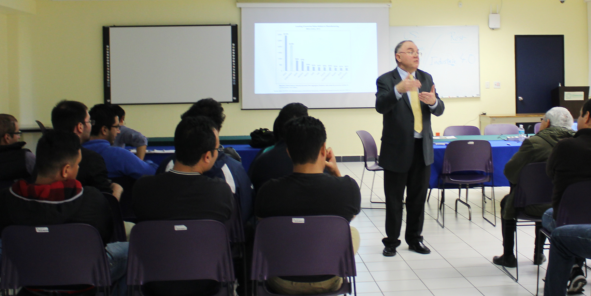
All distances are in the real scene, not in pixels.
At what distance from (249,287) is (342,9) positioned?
774 centimetres

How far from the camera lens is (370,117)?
10.7 metres

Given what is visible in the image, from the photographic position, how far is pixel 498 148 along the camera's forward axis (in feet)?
19.9

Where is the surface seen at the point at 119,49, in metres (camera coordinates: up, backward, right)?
(1.59, -10.54, -2.83)

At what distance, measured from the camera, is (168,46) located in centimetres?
1053

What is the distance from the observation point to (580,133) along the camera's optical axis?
3489mm

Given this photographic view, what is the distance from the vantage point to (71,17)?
417 inches

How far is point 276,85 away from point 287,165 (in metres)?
7.19

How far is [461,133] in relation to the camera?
7507 mm

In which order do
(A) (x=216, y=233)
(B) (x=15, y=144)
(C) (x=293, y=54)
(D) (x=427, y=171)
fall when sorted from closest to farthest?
1. (A) (x=216, y=233)
2. (B) (x=15, y=144)
3. (D) (x=427, y=171)
4. (C) (x=293, y=54)

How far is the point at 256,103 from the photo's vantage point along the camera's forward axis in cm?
1060

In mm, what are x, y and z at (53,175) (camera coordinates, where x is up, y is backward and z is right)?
(-121, -2870, -1057)

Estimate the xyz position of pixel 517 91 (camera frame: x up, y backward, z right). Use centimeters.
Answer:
(98, -1079, 389)

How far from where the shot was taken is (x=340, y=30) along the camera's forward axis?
1046cm

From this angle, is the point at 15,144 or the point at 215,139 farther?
the point at 15,144

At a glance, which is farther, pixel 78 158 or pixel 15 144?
pixel 15 144

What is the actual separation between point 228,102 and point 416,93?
6.17 meters

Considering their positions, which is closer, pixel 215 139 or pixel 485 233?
pixel 215 139

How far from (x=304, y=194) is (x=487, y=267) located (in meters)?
2.14

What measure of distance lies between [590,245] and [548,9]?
8.87 metres

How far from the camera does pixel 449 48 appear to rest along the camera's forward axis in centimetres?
1066

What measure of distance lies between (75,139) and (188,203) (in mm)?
631

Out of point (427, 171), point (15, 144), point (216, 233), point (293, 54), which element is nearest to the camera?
point (216, 233)
